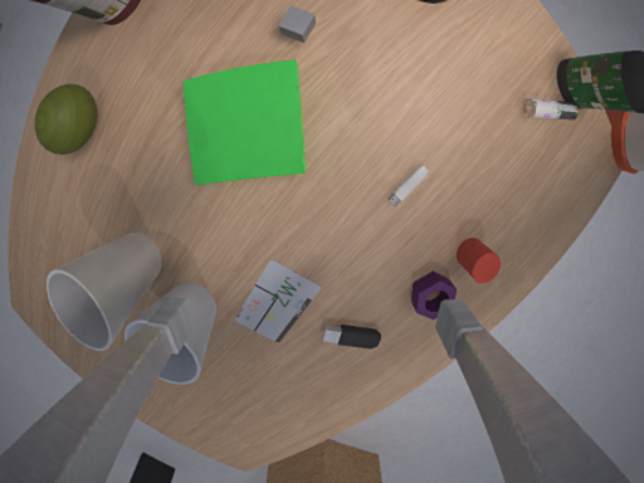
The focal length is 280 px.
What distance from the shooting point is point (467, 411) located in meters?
1.355

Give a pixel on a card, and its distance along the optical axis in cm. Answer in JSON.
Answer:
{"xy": [277, 301], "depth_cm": 26.2}

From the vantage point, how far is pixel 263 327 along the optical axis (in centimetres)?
27.5

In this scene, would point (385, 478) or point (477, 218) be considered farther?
point (385, 478)

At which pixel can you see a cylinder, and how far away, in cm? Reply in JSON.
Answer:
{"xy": [478, 260], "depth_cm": 20.7}

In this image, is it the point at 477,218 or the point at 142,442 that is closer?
the point at 477,218

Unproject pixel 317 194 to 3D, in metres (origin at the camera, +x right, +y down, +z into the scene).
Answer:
(-0.004, -0.038, 0.223)

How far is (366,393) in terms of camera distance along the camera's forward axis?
0.318 meters

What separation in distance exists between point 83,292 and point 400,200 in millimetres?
297

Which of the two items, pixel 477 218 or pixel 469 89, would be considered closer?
pixel 469 89

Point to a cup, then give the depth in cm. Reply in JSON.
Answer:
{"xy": [196, 341], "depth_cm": 19.9}

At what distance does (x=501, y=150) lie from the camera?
20.5cm

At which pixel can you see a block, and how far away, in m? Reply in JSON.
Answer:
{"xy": [297, 24], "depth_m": 0.155}

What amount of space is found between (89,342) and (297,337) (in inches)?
8.08

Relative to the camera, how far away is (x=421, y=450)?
154.7cm

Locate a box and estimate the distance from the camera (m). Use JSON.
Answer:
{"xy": [245, 122], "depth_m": 0.178}

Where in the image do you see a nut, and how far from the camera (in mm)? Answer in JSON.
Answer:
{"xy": [425, 288], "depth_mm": 235}

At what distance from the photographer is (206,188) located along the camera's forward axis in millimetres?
221

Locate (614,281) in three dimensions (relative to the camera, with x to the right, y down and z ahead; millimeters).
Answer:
(1805, 245, 1012)

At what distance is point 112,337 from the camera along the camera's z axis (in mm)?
156

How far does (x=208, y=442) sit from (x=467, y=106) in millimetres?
624

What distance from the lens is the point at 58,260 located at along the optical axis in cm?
25.1

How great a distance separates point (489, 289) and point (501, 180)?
0.118 m
